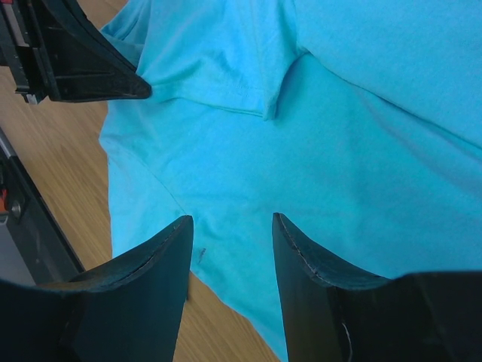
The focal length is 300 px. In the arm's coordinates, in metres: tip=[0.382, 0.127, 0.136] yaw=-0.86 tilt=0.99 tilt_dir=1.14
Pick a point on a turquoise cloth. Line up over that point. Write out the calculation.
Turquoise cloth: at (328, 113)
Going straight down, the gripper lands at: (306, 204)
Offset right in the picture ≈ 0.019 m
Offset up in the picture ≈ 0.069 m
Picture right, in the arm's axes = (cos(yaw), sin(yaw)) = (cos(-0.86), sin(-0.86)) = (0.652, -0.758)
Picture up, in the arm's axes = (-sin(yaw), cos(yaw)) = (0.758, 0.652)
Move = offset right × picture right + offset up × picture up = 0.019 × (0.652, -0.758) + 0.069 × (0.758, 0.652) = (0.065, 0.031) m
Target = tip + move = (0.382, 0.127) + (0.065, 0.031) = (0.447, 0.158) m
Length of the move = √(0.065² + 0.031²) = 0.072 m
Already lined up (within 0.02 m)? 0.072 ≥ 0.02, so no
